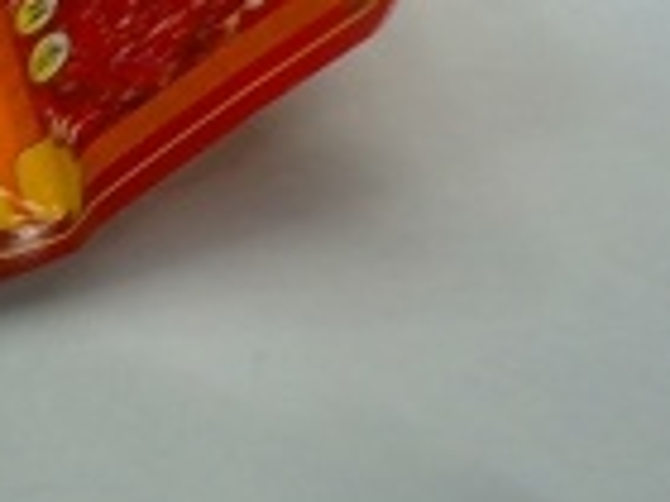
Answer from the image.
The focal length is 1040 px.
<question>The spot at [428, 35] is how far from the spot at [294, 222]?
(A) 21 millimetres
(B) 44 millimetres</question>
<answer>B</answer>
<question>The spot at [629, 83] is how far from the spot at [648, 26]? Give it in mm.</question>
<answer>13 millimetres</answer>
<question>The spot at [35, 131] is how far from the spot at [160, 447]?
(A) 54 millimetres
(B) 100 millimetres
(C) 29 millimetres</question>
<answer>A</answer>
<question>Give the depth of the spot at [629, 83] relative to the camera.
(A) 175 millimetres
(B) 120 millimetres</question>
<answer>A</answer>
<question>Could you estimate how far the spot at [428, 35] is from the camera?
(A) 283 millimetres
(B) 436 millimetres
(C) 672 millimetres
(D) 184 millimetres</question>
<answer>D</answer>
